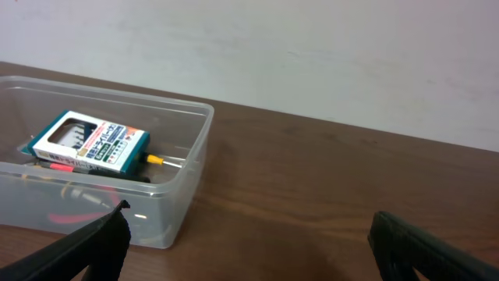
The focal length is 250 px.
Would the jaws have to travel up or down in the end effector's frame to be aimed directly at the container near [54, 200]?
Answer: Down.
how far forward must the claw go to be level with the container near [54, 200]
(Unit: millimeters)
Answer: Roughly 124 mm.
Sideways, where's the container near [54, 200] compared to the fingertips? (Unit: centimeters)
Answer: Left 18.8 cm.
